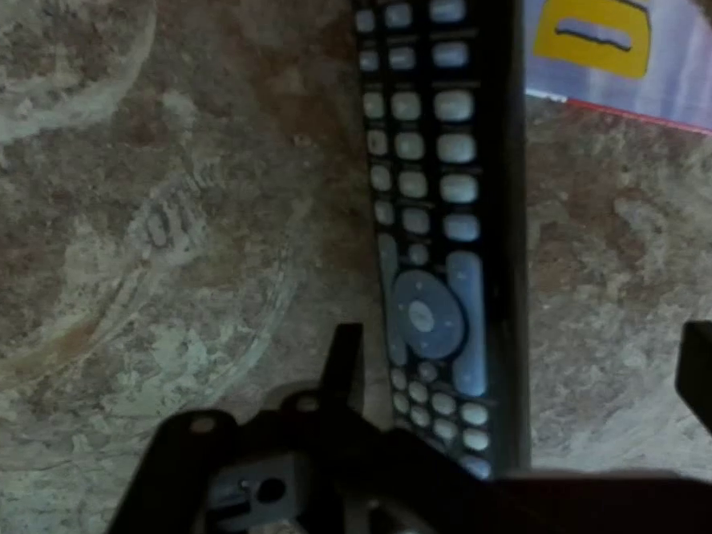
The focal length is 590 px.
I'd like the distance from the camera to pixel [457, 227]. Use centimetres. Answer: Looking through the camera, pixel [457, 227] is about 13 cm away.
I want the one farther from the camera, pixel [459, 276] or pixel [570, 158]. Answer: Measured from the camera, the farther of pixel [459, 276] and pixel [570, 158] is pixel [570, 158].
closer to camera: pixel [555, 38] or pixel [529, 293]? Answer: Comparing pixel [555, 38] with pixel [529, 293], the nearer to the camera is pixel [555, 38].
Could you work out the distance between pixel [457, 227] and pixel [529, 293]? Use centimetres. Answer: The distance separating pixel [457, 227] and pixel [529, 293] is roughly 6 cm.
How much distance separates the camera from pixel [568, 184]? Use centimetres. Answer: Pixel [568, 184] is at a depth of 17 cm.
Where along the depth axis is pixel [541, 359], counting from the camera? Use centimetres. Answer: Pixel [541, 359] lies at roughly 19 cm from the camera.
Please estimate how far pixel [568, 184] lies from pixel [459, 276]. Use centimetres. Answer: distance from pixel [568, 184] to pixel [459, 276] is roughly 6 cm
